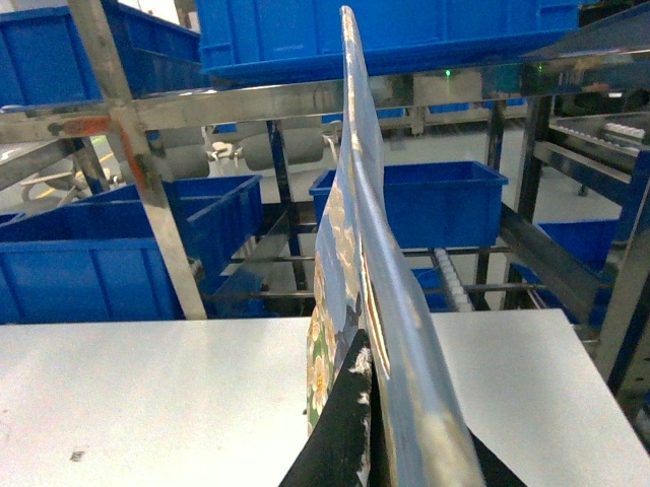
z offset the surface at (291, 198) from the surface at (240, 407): 79.3 cm.
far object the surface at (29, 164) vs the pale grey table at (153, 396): The surface at (29, 164).
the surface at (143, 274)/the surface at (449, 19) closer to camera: The surface at (449, 19).
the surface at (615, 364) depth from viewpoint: 69.5 cm.
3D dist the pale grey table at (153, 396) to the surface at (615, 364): 73.1 cm.
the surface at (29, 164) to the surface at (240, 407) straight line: 108.1 cm.
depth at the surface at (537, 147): 107.4 cm.
